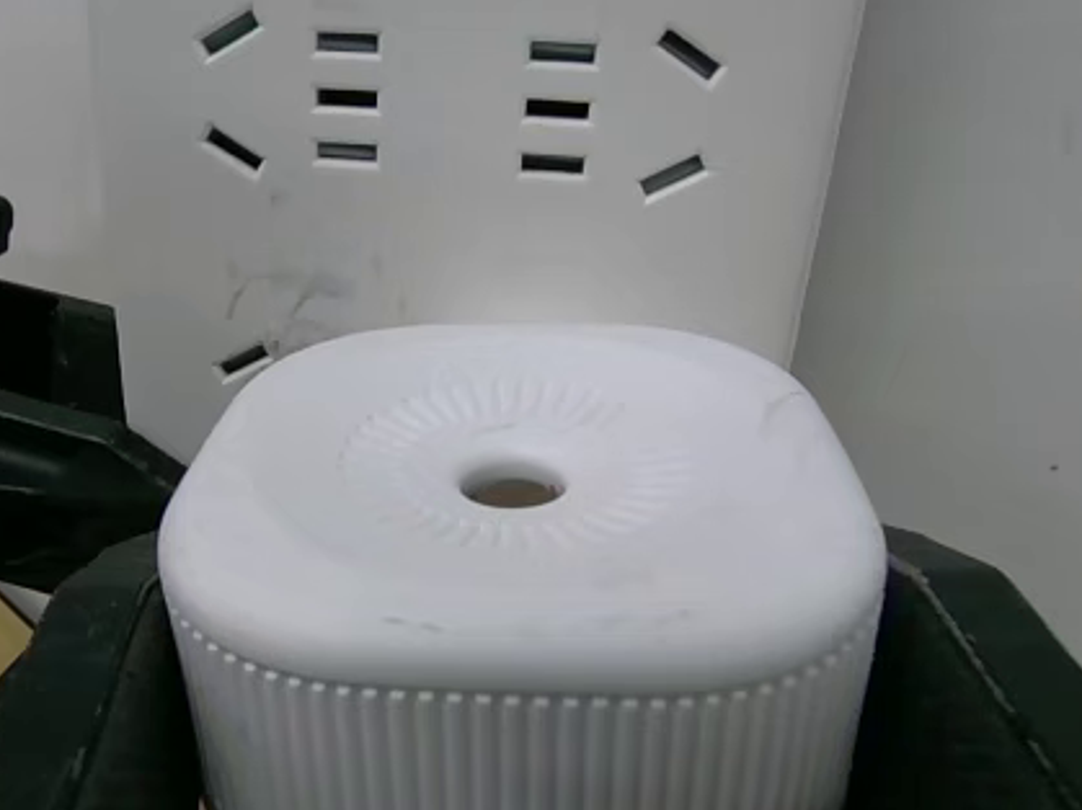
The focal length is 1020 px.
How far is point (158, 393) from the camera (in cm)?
12.7
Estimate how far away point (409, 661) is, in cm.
6.5
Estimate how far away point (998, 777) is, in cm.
6.5
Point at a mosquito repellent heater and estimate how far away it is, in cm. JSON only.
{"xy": [515, 599], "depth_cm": 6.7}
